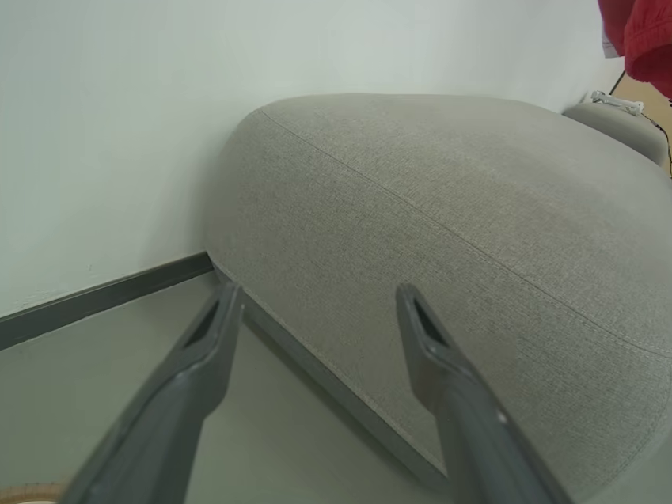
how much farther is point (x=535, y=60) compared to point (x=327, y=365)
814 mm
Between point (x=485, y=468) and point (x=480, y=342), which is further from where the shot was taken?
point (x=480, y=342)
Camera distance of point (x=468, y=503)?
64 mm
How much is the distance from point (x=468, y=503) to point (x=327, y=365)?
386 mm
What distance is point (x=604, y=179) from the camera at?
544 mm
Find the depth of point (x=383, y=417).
405 mm
In the actual world, point (x=604, y=179) is how far from point (x=383, y=417)?
451 mm
